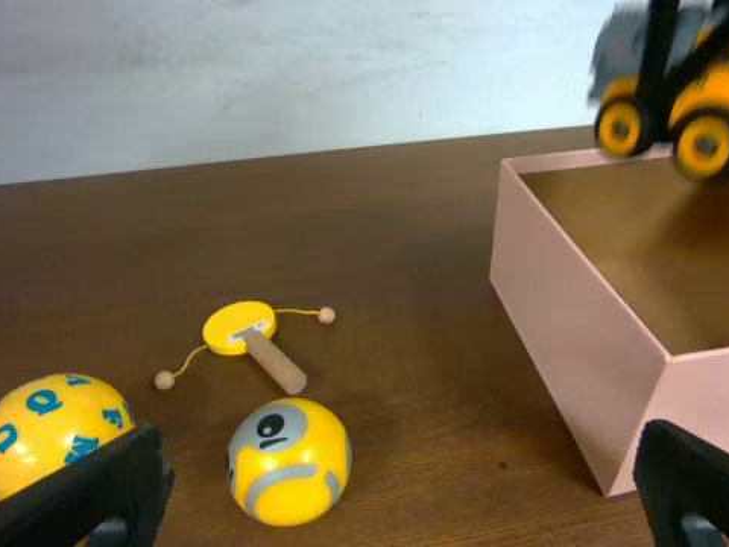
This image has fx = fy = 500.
In this photo, of point (85, 221) and point (391, 257), the one closer to the camera is point (391, 257).
In this photo, of point (277, 345) and point (151, 137), the one closer to the camera is point (277, 345).
The distance between the camera and point (593, 199) comes out to 34.8 cm.
In this image, the depth of point (693, 277) is roughly 36.2 cm.
The actual distance between point (421, 348) and point (693, 277) is close to 22.5 cm.
The range from the camera to point (421, 348) is 33.3 cm.
